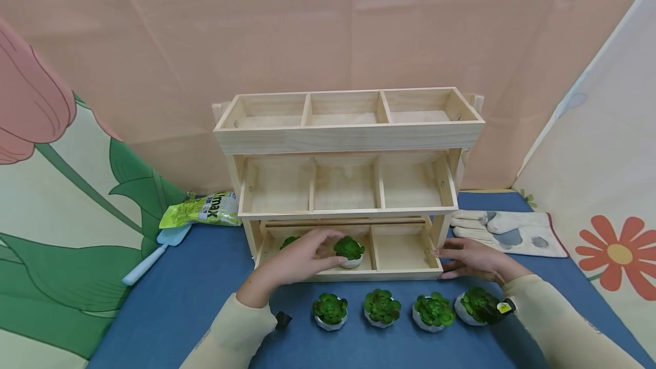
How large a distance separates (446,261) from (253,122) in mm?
543

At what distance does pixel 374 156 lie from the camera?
48.6cm

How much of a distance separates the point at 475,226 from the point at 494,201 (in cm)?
15.7

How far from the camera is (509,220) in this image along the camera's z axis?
64.3 centimetres

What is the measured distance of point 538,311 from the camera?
0.37m

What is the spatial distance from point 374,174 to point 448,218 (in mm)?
182

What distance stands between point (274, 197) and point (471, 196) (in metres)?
0.58

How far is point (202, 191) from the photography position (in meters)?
0.74

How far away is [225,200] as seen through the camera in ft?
2.23

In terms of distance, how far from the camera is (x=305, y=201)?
1.620 ft

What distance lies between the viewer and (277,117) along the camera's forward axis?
46.1cm

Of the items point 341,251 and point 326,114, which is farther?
point 341,251

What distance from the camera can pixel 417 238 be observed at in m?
0.60

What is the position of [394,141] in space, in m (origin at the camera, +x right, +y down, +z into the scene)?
(0.097, -0.075, 0.380)

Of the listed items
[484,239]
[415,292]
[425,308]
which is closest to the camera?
[425,308]

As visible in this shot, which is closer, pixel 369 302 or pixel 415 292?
pixel 369 302

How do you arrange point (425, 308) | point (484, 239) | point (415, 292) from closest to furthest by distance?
point (425, 308) < point (415, 292) < point (484, 239)

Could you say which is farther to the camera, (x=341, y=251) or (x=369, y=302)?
(x=341, y=251)

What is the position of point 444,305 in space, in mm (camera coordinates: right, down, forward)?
(207, 249, 449)

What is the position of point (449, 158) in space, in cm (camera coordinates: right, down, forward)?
(22.7, -5.6, 47.2)

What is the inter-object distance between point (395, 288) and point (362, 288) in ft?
0.23

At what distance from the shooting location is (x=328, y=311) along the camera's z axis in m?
0.45

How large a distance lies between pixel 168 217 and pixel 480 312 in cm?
73.9
